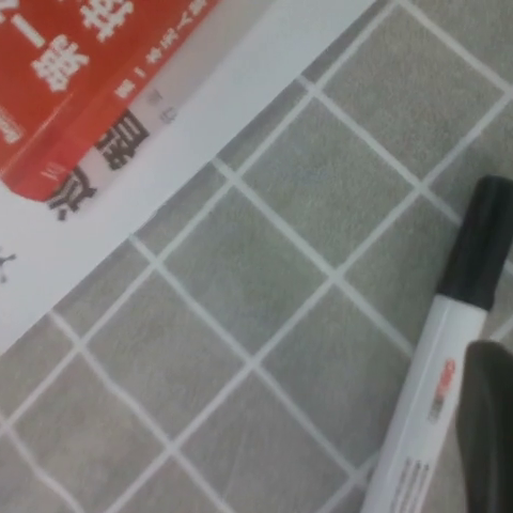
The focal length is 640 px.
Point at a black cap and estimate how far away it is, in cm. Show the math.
Position in the image: (481, 248)
Opposite edges: (463, 302), (504, 178)
Apparent size = √((504 − 463)² + (302 − 178)²) = 131 px
Real size ≈ 3.8 cm
Distance = focal length × real size ÷ apparent size = 640 × 3.8 ÷ 131 = 18.6 cm
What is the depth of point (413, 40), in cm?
20.8
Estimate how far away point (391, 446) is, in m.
0.190
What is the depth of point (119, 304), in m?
0.223
